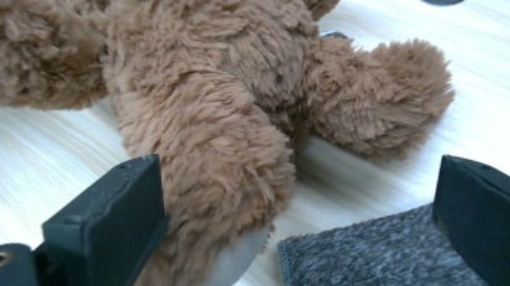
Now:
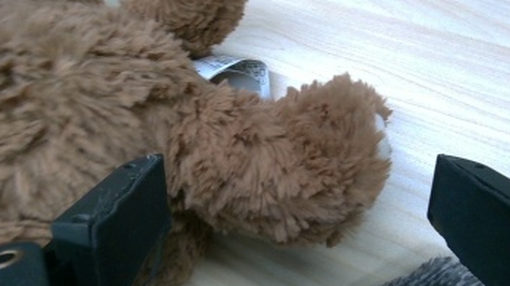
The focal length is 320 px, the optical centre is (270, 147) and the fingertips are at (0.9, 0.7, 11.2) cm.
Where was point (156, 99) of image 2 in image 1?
[298, 30]
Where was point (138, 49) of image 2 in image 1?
out of view
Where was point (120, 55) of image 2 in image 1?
[278, 0]
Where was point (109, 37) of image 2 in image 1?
out of view
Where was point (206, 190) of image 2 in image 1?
[328, 90]
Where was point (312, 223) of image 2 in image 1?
[394, 126]
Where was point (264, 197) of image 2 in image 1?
[365, 101]
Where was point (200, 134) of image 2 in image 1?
[324, 56]
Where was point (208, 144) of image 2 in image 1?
[329, 64]
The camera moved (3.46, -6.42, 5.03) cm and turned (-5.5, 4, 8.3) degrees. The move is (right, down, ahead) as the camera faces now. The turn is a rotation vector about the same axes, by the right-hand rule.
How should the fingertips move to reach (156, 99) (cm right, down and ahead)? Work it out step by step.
Same point in image 1: (298, 30)
Lens distortion: small
With the camera's turn undone = (298, 30) rotated by (5.5, -4, -8.3) degrees = (256, -7)
Disparity in y = -7 - 99 = -106 px
Pixels from centre = -7 - 147 = -154 px
Depth = (focal length · move down - pixels from centre · move ahead) / disparity = (320 · (-6.42) - (-154) · 5.03) / (-106) = (-2054.4 - (-774.62)) / (-106) = -1279.78 / (-106) = 12.1 cm
Right of the camera = (x - centre x) · depth / focal length = (156 - 270) · 12.1 / 320 = -4.3 cm
Down from the camera = (y - centre y) · depth / focal length = (99 - 147) · 12.1 / 320 = -1.8 cm
From the fingertips = (right, down, depth) - fingertips = (-4.3, -1.8, 12.1) - (0.9, 0.7, 11.2) = (-5.2, -2.5, 0.9) cm
Between the fingers? no
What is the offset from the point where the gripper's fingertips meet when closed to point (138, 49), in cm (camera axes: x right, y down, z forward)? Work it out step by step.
Same point in image 1: out of view, so can't triangulate
Depth ≈ 12.8 cm
Right of the camera = (x - centre x) · depth / focal length = (138 - 270) · 12.8 / 320 = -5.3 cm
Down from the camera = (y - centre y) · depth / focal length = (49 - 147) · 12.8 / 320 = -3.9 cm
From the fingertips = (right, down, depth) - fingertips = (-5.3, -3.9, 12.8) - (0.9, 0.7, 11.2) = (-6.2, -4.6, 1.6) cm
Between the fingers? no
